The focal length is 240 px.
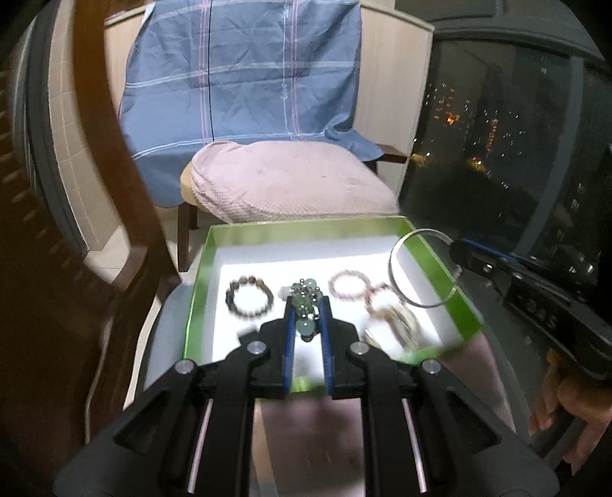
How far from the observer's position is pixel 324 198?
0.343 meters

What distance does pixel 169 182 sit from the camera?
679 mm

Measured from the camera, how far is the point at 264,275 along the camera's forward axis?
312mm

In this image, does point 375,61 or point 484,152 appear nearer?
point 484,152

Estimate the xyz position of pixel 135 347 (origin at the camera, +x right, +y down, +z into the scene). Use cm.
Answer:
(-15.0, 9.2, 15.1)

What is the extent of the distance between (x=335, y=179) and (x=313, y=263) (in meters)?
0.161

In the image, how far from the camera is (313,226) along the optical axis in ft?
1.002

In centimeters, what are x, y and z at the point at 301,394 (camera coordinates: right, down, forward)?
(-0.5, 14.6, 19.2)

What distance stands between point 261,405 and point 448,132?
1.130 metres

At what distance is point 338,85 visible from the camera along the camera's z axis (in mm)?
751

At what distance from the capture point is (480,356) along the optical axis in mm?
204

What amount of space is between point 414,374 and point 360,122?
1039mm

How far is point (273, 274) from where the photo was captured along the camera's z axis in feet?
1.032

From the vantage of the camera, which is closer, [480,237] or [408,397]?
[408,397]

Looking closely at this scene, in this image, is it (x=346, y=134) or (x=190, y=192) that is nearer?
(x=190, y=192)

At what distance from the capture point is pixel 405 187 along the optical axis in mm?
1179

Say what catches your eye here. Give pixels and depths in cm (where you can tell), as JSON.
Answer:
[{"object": "pink bead bracelet", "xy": [350, 285]}, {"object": "green box", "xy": [440, 263], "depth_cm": 24.6}, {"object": "dark bead bracelet", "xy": [249, 299]}]

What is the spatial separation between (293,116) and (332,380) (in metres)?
0.918
